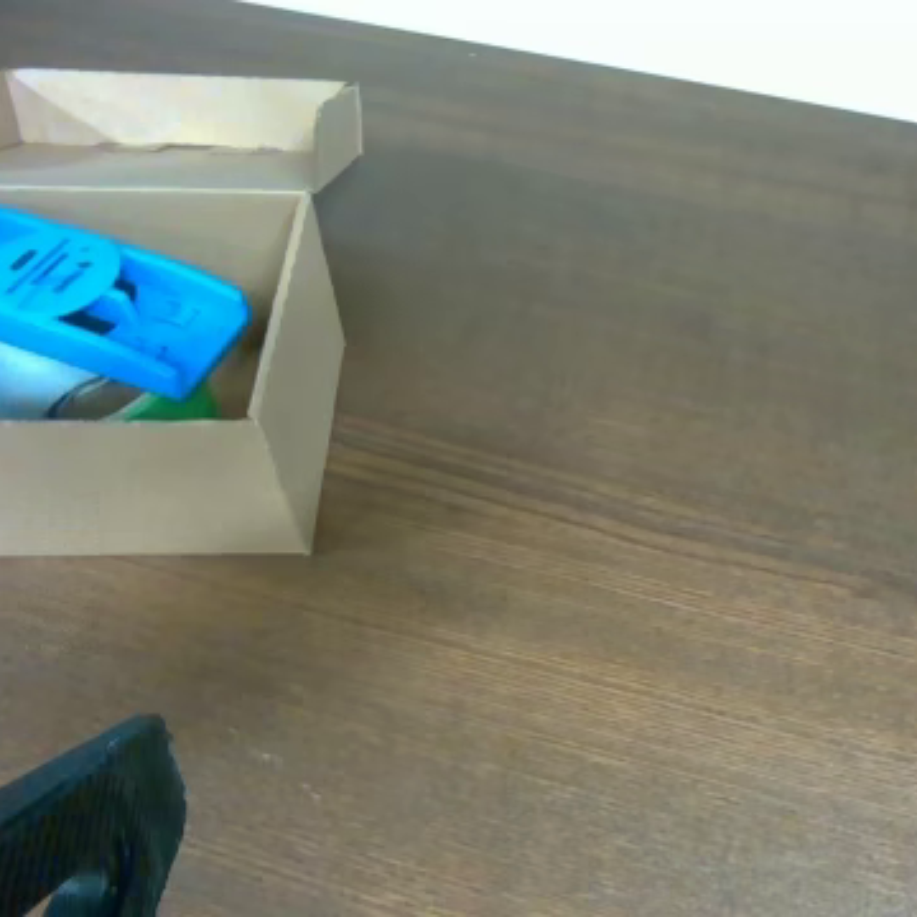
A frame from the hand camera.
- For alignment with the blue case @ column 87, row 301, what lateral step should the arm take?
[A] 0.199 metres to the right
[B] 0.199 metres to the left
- [B] 0.199 metres to the left
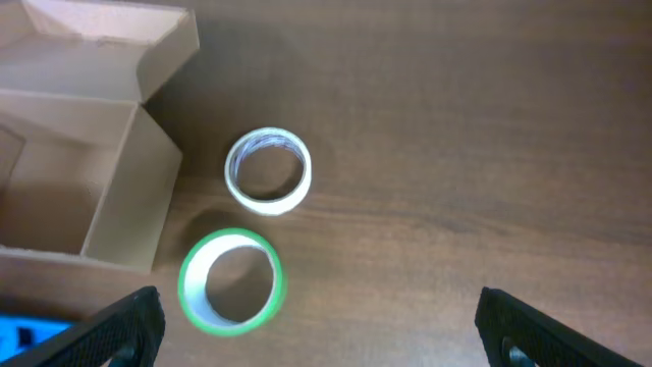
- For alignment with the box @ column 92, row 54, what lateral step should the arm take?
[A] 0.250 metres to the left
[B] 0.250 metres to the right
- [A] 0.250 metres to the left
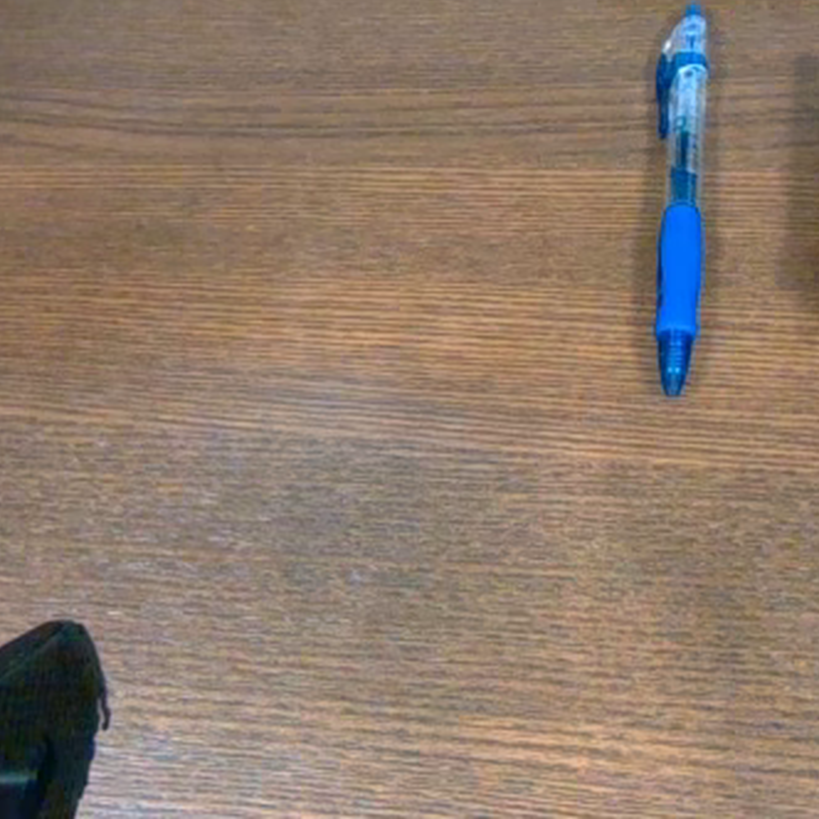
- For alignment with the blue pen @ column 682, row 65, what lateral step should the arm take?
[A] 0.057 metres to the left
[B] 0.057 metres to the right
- [B] 0.057 metres to the right
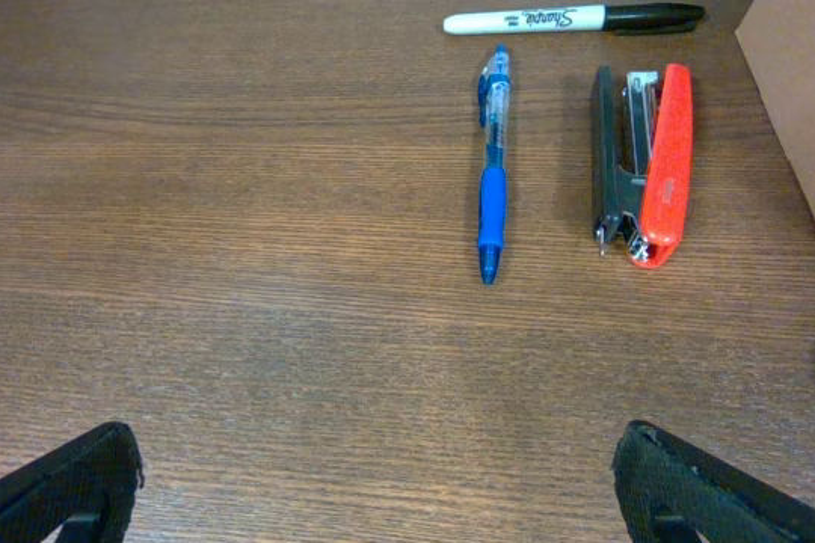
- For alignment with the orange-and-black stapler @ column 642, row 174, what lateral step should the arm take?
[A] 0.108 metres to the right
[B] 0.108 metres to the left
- [A] 0.108 metres to the right
